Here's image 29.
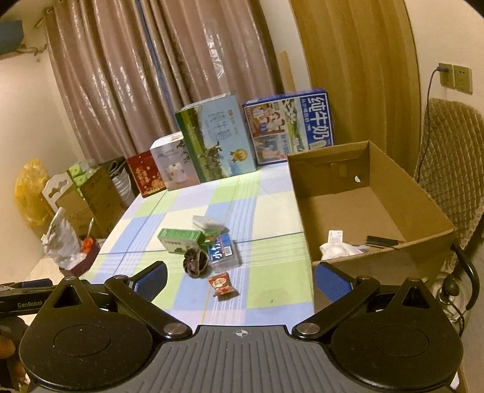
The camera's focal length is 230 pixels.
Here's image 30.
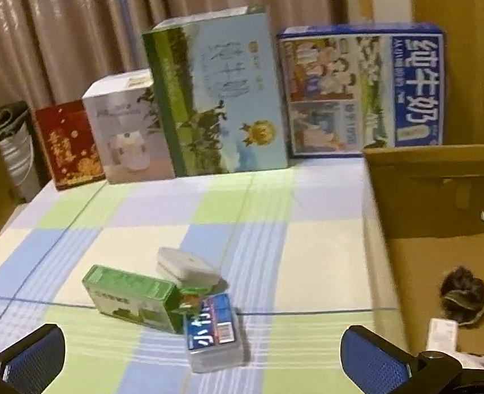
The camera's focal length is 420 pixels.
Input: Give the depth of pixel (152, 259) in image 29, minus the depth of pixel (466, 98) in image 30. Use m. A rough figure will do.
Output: -0.21
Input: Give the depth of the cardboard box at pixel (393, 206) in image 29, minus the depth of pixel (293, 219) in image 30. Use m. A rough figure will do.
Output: -0.20
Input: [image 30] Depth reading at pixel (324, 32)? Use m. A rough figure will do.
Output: 0.64
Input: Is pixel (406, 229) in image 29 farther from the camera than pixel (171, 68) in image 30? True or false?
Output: False.
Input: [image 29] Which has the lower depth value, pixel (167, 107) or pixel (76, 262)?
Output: pixel (76, 262)
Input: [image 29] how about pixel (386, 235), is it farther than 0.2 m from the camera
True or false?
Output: True.
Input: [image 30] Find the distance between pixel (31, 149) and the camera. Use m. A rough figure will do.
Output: 1.61
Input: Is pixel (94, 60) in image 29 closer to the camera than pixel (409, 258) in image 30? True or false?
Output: False.
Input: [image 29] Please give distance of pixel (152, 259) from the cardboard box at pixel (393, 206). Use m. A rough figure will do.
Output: 0.57
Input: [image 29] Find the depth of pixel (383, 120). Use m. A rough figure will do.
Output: 0.72
